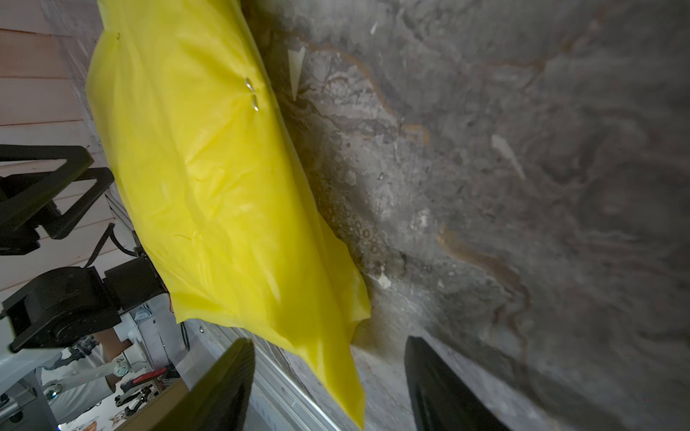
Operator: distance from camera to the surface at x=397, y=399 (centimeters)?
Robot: About 13.5 centimeters.
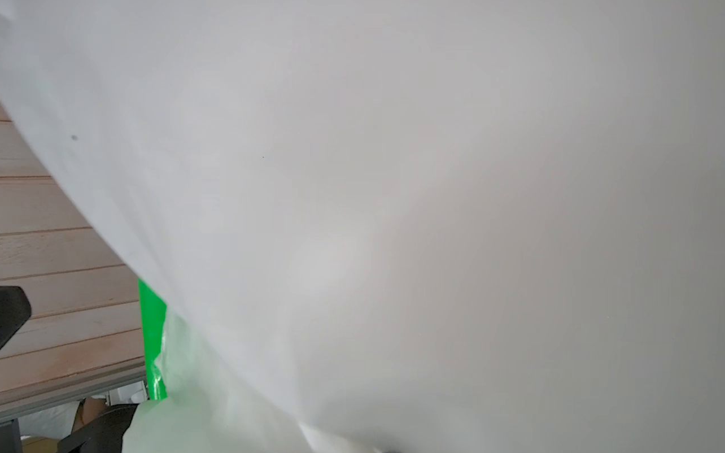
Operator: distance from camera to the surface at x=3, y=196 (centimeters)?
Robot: About 44.0 centimeters.
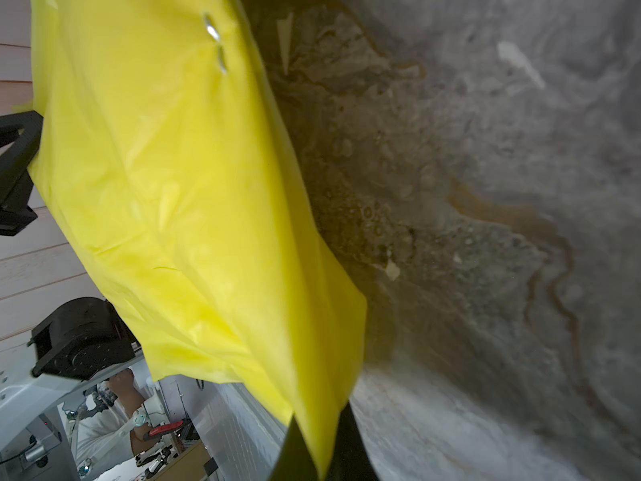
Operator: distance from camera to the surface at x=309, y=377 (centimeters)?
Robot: About 7.6 centimeters.
